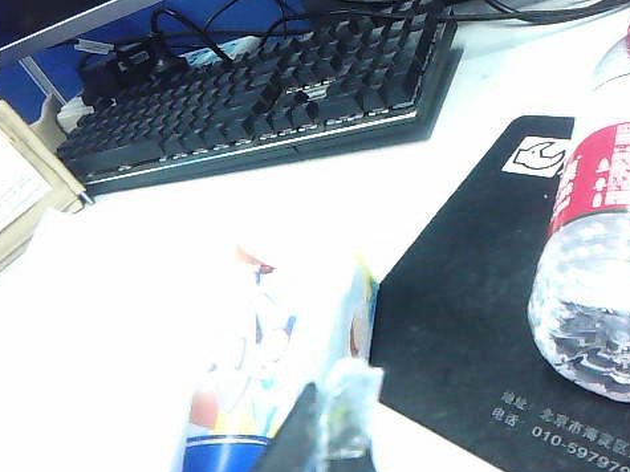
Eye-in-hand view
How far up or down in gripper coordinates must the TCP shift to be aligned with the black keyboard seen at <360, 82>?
0.092 m down.
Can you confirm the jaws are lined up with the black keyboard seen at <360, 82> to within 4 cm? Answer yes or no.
No.
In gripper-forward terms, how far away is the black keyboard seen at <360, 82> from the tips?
About 0.320 m.
